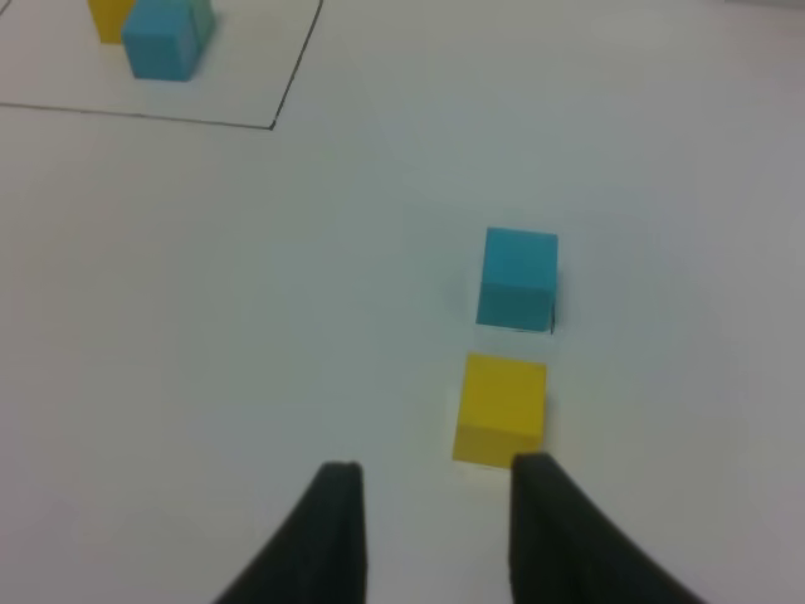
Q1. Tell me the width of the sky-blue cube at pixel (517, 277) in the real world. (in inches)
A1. Approx. 1.6 inches

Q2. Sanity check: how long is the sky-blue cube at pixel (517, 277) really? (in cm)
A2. Approx. 5.7 centimetres

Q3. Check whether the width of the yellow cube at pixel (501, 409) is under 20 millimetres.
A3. No

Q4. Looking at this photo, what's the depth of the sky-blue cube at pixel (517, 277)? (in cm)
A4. Approx. 41.1 centimetres

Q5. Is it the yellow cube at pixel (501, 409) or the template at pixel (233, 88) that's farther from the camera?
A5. The template

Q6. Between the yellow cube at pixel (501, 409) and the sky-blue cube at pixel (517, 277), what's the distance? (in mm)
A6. Approx. 82 millimetres

